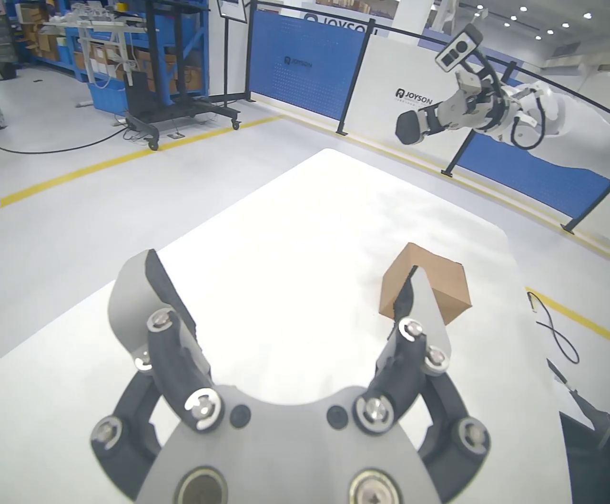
Comparing how far the carton located at column 445, row 287 and point column 135, row 291 are from the camera, the farther is the carton located at column 445, row 287.
For point column 254, row 185 versus point column 346, row 49, closer to the camera is point column 254, row 185.
The segment joining point column 207, row 62 and the carton located at column 445, row 287 has a length of three hundred thirty centimetres.
From where the picture was taken, point column 70, row 396 is about eighteen centimetres away.
